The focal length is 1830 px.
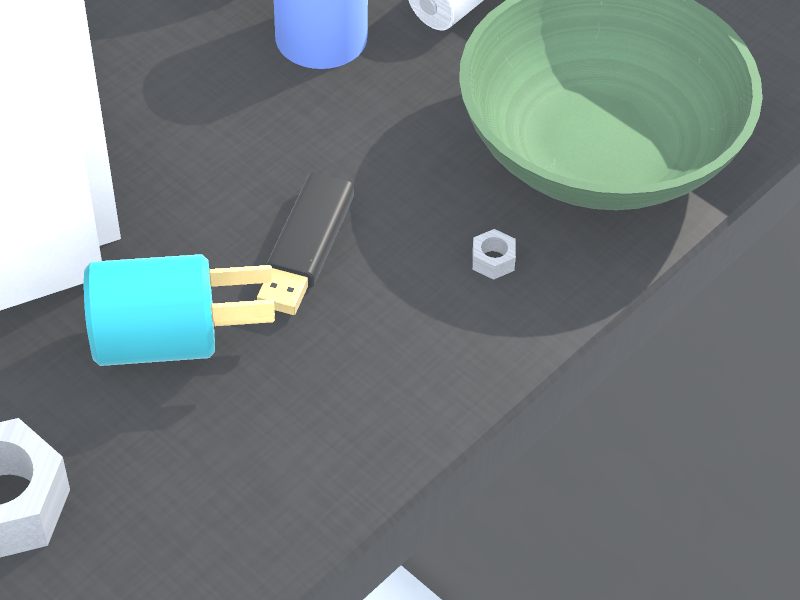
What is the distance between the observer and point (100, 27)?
2.052ft

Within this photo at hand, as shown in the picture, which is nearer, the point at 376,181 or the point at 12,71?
the point at 12,71

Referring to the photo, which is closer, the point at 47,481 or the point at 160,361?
the point at 47,481

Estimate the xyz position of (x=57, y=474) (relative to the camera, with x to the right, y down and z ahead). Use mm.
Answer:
(-93, 47, 497)

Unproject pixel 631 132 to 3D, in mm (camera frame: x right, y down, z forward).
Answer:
(75, -54, 595)

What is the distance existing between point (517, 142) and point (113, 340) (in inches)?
5.93

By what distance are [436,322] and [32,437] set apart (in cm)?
12.6

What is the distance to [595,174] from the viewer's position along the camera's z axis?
0.583m

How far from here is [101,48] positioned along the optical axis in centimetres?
61.9

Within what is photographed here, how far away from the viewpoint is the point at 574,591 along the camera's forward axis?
135.5 centimetres

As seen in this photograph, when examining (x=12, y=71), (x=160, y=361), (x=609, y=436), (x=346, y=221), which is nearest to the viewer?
(x=12, y=71)

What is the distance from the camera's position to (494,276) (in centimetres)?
56.0

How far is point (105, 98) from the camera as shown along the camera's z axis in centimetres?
60.5

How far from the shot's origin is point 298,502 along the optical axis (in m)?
0.511

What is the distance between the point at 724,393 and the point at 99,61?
1.813ft

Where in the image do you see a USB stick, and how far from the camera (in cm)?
(306, 240), 55.8 cm

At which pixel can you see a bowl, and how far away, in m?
(610, 97), 0.604 m

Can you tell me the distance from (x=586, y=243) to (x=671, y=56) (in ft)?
0.251

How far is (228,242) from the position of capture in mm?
568
